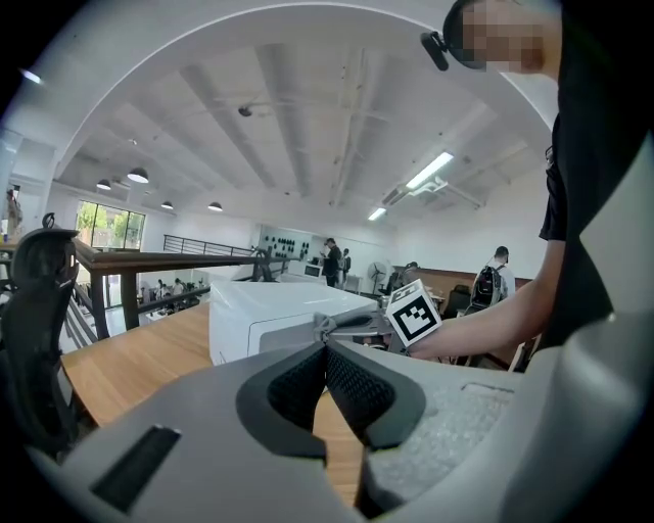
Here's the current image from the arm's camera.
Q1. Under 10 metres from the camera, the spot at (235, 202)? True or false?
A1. True

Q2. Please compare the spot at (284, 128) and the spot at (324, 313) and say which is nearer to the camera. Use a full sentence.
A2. Comparing the spot at (284, 128) and the spot at (324, 313), the smaller distance from the camera belongs to the spot at (324, 313).

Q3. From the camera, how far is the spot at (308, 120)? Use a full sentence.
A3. Looking through the camera, the spot at (308, 120) is about 2.30 metres away.

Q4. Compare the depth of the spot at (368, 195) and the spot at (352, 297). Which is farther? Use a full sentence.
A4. Comparing how far the spot at (368, 195) and the spot at (352, 297) are from the camera, the farther is the spot at (368, 195).

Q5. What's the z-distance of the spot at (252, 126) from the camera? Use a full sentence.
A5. Looking through the camera, the spot at (252, 126) is about 2.55 metres away.

